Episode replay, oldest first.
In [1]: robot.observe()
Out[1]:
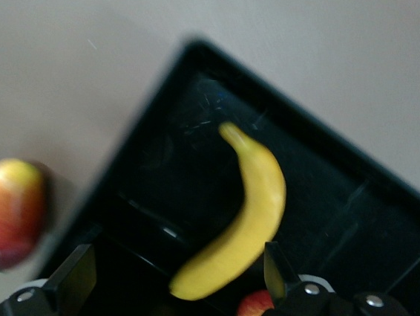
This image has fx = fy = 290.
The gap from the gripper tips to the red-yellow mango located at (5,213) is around twenty-two centimetres.
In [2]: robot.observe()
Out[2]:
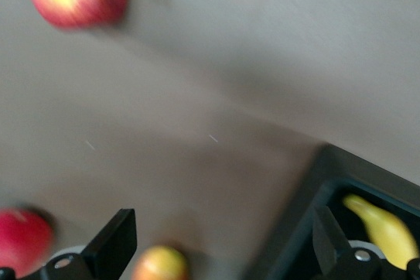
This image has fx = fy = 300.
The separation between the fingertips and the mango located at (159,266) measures twenty-two centimetres.
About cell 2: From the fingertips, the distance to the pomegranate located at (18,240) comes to thirty centimetres.
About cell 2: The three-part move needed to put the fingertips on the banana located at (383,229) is fifteen centimetres to the right, eight centimetres down and thirteen centimetres forward.
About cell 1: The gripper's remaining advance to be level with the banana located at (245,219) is eleven centimetres.
